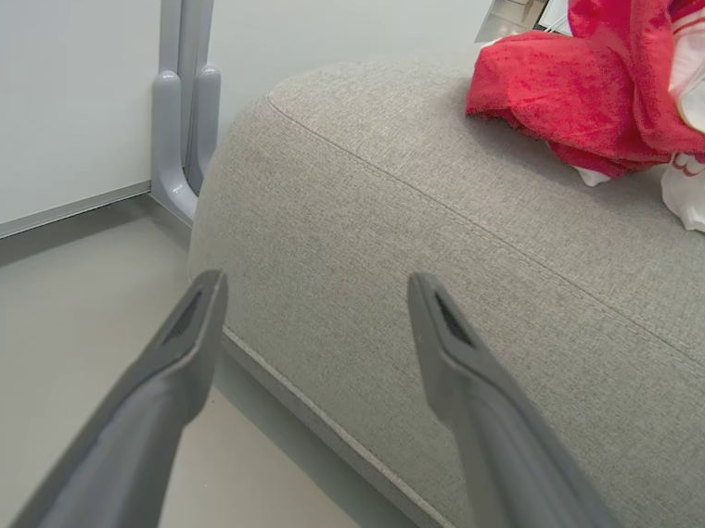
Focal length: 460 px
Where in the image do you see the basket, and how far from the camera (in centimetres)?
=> I can't see the basket here.
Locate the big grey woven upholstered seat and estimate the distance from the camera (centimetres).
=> column 544, row 333, 27.5 centimeters
